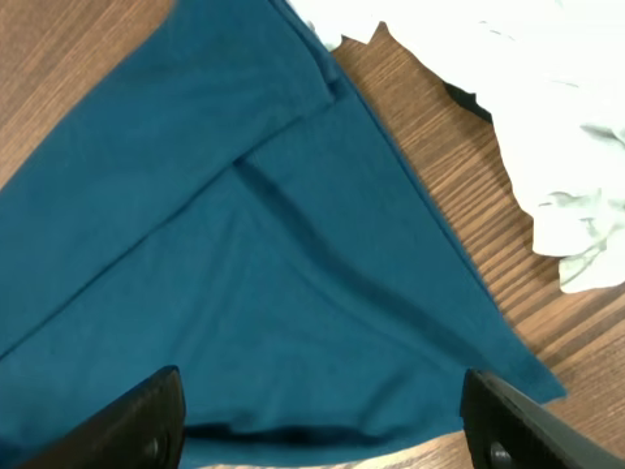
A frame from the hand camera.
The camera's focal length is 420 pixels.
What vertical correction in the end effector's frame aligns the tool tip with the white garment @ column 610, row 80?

up: 5.3 centimeters

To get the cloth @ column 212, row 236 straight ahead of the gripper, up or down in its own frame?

down

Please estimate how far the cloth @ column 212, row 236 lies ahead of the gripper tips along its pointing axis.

21.9 centimeters

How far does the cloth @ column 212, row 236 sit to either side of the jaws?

left: 9.2 centimeters

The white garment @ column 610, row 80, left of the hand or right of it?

right

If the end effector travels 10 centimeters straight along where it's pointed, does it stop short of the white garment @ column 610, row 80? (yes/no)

yes

